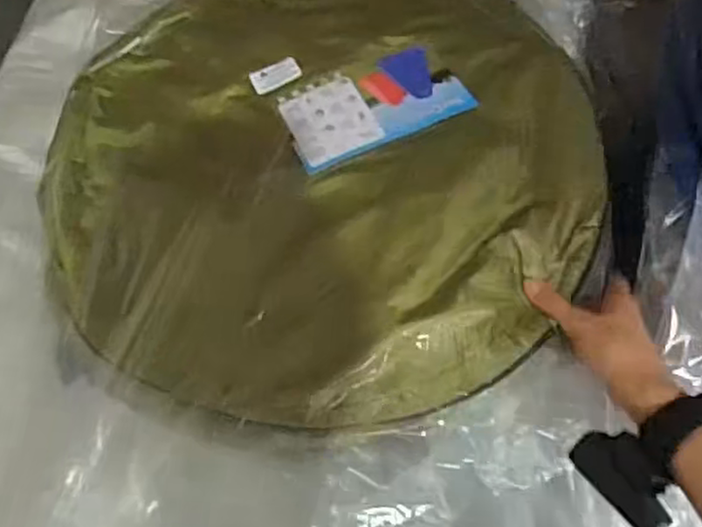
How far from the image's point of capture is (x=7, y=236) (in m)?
0.788

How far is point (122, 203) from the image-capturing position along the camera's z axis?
62.3 centimetres

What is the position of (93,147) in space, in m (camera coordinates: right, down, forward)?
(-0.263, -0.120, 0.671)

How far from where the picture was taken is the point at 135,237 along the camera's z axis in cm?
59.8

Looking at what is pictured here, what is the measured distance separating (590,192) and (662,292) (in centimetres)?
10.4

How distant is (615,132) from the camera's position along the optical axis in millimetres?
782

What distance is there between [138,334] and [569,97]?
0.458 meters

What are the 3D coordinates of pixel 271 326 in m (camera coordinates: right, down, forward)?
(-0.065, 0.049, 0.557)

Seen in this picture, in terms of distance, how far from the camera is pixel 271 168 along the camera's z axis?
2.037 ft

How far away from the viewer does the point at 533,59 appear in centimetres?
67.4

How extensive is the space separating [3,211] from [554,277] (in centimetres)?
64.0

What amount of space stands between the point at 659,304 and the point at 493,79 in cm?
26.4

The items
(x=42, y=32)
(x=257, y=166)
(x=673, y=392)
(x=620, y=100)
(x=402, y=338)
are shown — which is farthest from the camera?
(x=42, y=32)

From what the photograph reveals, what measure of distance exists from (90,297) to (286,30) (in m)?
0.344

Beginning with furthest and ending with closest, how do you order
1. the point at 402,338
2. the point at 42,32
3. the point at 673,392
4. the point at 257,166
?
the point at 42,32
the point at 257,166
the point at 402,338
the point at 673,392

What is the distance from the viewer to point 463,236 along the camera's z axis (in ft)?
1.919

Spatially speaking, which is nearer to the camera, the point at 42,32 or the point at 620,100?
the point at 620,100

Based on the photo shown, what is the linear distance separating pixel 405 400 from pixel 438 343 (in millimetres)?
51

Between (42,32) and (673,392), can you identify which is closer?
(673,392)

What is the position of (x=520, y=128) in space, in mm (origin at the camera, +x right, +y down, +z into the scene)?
(163, -132, 635)

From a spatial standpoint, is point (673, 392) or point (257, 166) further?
point (257, 166)

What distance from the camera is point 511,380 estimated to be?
60.1 cm

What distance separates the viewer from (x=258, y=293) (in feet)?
1.864
